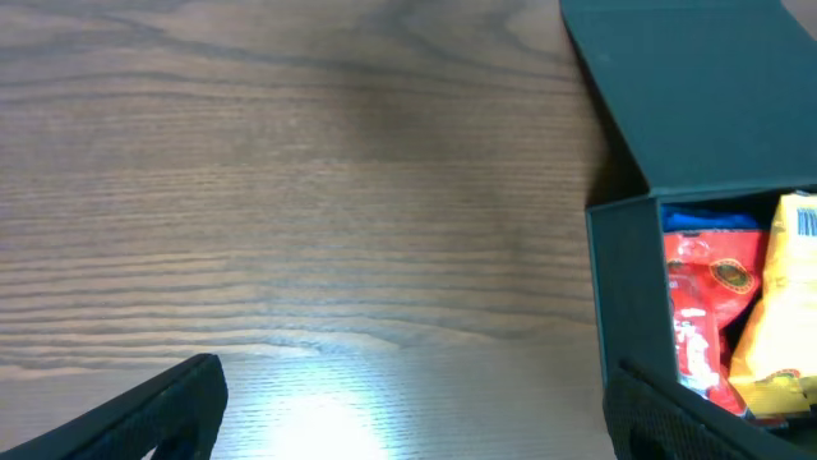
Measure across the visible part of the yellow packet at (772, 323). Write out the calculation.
True size ≈ 13.7 cm
Edge pixels: (772, 221), (772, 413)
Size in pixels = 413 - 221 = 192 px
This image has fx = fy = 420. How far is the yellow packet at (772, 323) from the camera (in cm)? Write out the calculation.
Distance = focal length × true size / size in pixels = 420 × 13.7 / 192 = 30.0 cm
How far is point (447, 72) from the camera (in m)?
0.330
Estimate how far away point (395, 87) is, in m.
0.325
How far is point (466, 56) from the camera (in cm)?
33.2
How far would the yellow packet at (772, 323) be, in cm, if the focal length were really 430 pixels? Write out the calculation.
Distance = focal length × true size / size in pixels = 430 × 13.7 / 192 = 30.7 cm
